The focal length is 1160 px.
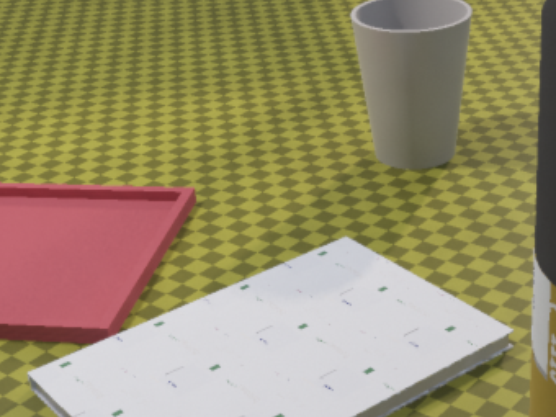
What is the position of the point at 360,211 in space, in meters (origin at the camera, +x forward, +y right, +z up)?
(0.730, 0.052, -0.002)

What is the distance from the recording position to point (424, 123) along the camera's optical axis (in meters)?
0.76

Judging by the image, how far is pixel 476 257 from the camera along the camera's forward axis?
0.67 metres

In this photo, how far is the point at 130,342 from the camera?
0.60 m

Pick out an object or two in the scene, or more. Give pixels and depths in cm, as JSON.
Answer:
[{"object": "book", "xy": [264, 375], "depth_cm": 56.2}]

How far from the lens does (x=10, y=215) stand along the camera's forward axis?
75.9cm

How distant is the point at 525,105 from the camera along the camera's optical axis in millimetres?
861

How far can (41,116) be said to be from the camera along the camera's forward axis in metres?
0.92

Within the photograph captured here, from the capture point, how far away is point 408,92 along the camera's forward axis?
74.7 centimetres

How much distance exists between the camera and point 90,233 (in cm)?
72.8
